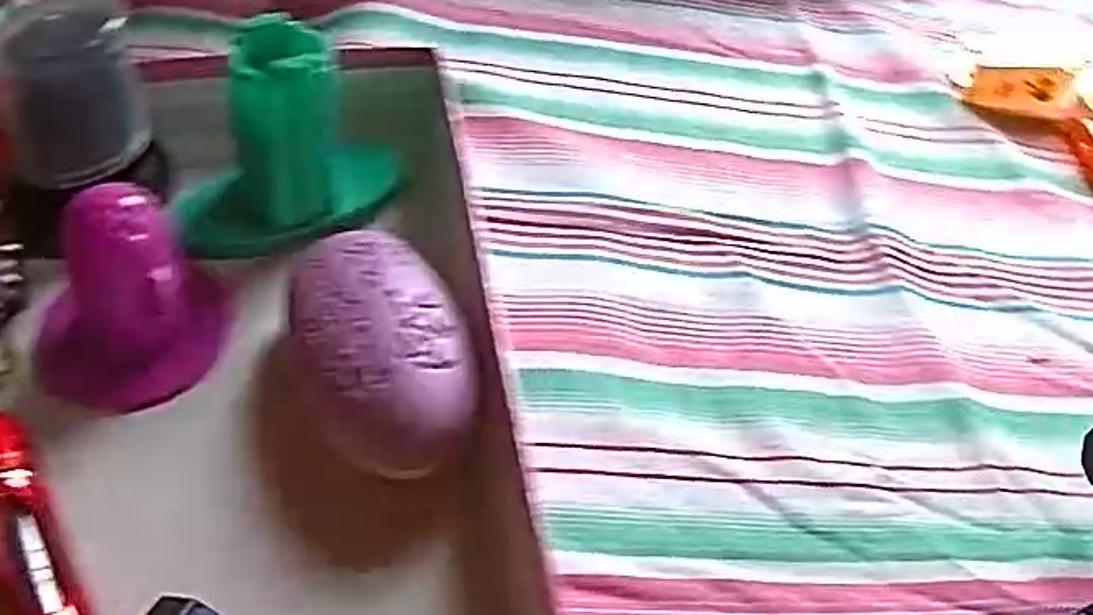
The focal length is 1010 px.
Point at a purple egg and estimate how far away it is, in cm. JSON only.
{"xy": [369, 317], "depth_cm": 23.2}
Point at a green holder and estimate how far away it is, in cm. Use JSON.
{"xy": [297, 184], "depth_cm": 27.4}
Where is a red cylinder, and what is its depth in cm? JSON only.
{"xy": [13, 546], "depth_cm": 17.7}
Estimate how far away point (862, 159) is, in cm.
37.9
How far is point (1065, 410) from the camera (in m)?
0.304
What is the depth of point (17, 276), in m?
0.223
